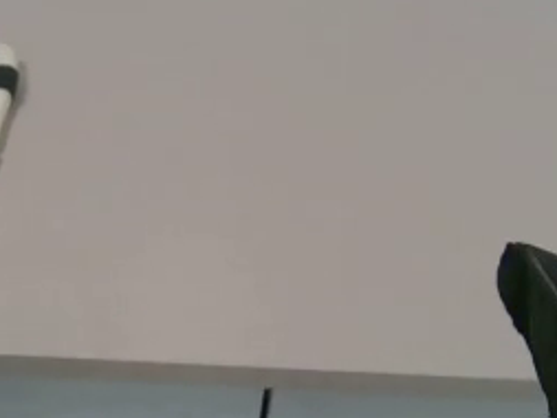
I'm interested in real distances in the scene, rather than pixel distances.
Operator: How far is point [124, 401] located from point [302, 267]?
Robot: 4.8 inches.
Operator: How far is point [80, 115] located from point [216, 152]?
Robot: 3.7 inches.
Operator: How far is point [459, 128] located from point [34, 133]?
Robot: 10.5 inches.
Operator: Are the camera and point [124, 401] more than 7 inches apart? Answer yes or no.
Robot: Yes.
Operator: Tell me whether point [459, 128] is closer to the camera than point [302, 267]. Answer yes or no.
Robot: No.
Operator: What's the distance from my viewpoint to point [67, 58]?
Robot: 19.7 inches.
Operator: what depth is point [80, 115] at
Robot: 18.0 inches.
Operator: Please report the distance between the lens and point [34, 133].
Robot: 17.4 inches.
